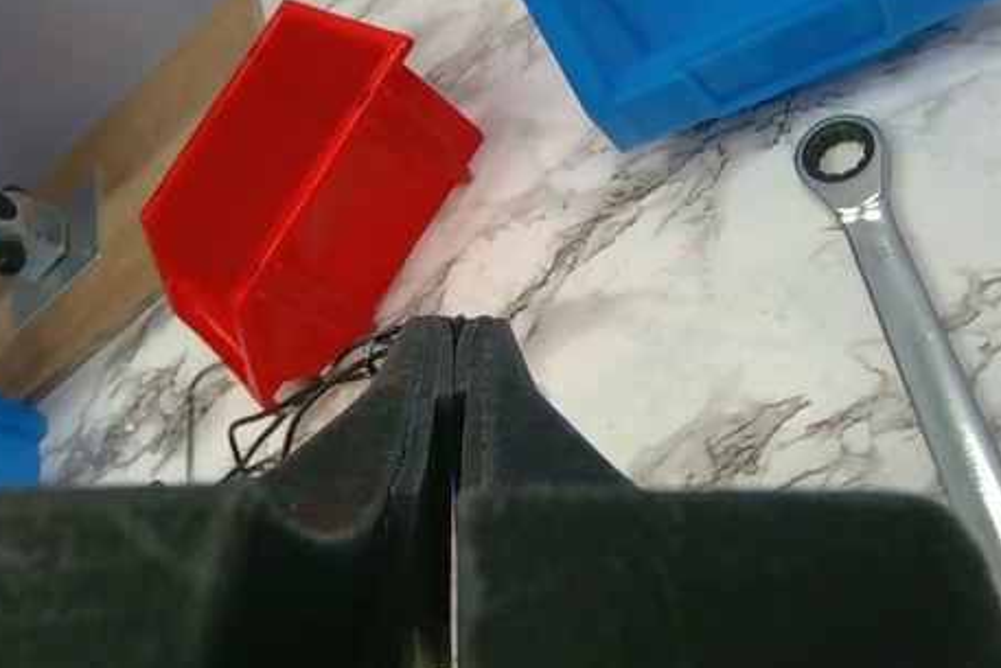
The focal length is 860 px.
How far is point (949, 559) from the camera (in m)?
0.032
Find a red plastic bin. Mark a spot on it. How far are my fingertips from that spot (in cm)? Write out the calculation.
Where the fingertips would meet: pixel (463, 342), depth ≈ 14.9 cm
Red plastic bin: pixel (325, 200), depth ≈ 38.0 cm
Ahead = object depth - fingertip depth = 38.0 - 14.9 = 23.1 cm
Right of the fingertips ≈ -7.0 cm
Down from the fingertips ≈ -3.2 cm
Distance = sqrt(ahead^2 + right^2 + down^2) = sqrt(23.1^2 + (-7.0)^2 + (-3.2)^2) = 24.3 cm
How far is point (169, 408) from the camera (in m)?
0.495
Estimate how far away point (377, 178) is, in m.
0.397
